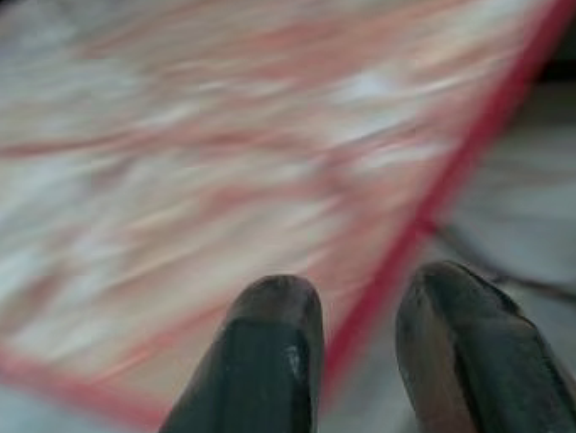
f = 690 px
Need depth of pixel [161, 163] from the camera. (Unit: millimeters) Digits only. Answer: 333
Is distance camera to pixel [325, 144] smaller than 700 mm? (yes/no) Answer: yes
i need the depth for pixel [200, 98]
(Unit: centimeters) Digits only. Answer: 38.7
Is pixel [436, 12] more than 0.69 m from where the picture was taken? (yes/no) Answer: no
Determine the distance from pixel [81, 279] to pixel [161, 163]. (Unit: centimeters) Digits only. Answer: 8.5
